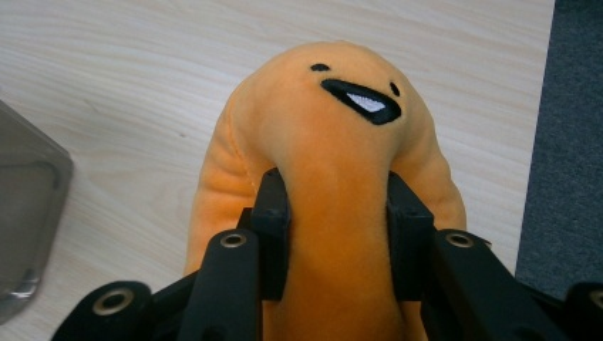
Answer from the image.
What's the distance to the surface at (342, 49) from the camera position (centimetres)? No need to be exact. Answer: Around 10 centimetres.
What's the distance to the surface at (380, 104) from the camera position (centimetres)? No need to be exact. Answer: Around 9 centimetres.
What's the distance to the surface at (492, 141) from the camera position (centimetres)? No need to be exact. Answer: Around 23 centimetres.
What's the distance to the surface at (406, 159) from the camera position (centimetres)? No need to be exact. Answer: Around 11 centimetres.
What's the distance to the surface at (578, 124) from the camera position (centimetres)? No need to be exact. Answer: Around 93 centimetres.
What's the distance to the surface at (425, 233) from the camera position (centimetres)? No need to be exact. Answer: Around 7 centimetres.
